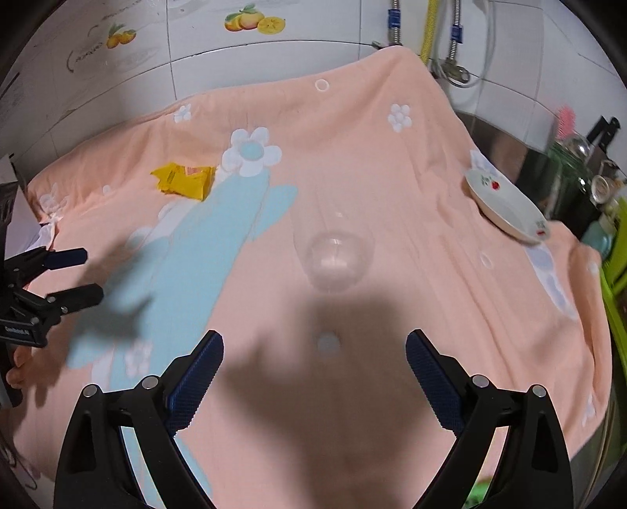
The white dish at pixel (x=506, y=203) appears at a camera distance of 320 mm.
In camera coordinates, the peach flowered towel at pixel (x=431, y=164) has a depth of 309 mm.
Seen from the camera, the point at (x=232, y=381) lies at a depth of 159 mm.
From the viewpoint of this photo, the point at (x=510, y=289) is 204 mm away.
